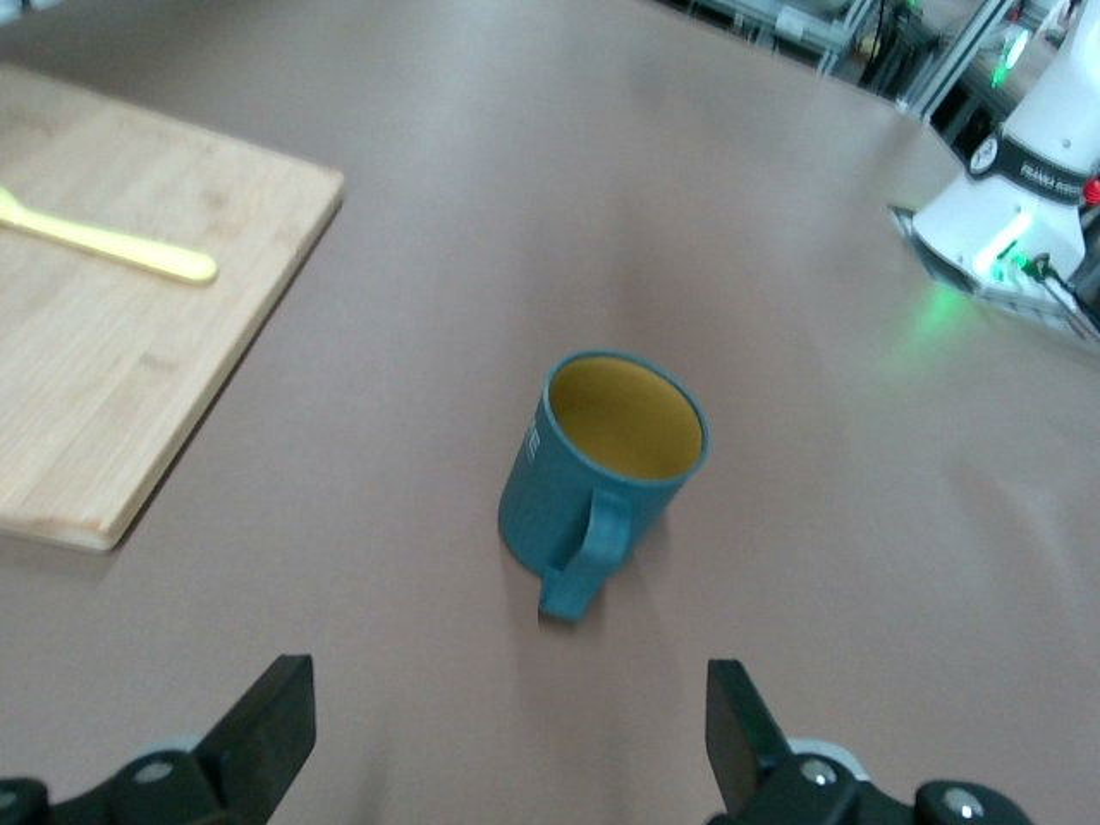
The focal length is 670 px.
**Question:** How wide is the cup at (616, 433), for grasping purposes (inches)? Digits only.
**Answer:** 2.7

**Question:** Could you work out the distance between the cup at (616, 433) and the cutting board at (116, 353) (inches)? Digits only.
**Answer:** 10.1

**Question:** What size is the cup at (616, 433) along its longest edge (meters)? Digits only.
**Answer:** 0.118

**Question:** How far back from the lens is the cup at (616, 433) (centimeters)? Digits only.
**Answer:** 34.0

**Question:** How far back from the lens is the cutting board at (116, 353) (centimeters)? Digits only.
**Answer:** 33.3

